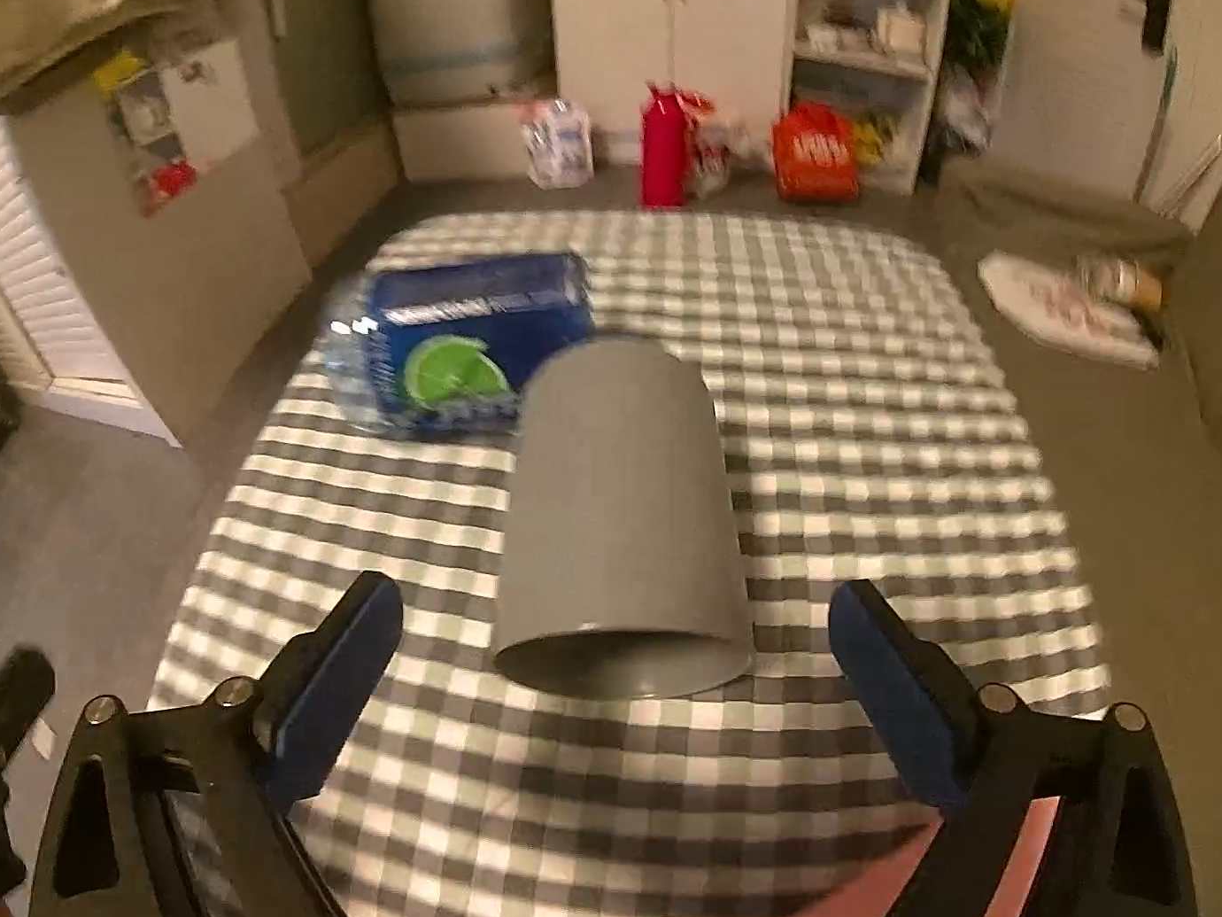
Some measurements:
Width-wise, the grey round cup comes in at 6.2 cm.
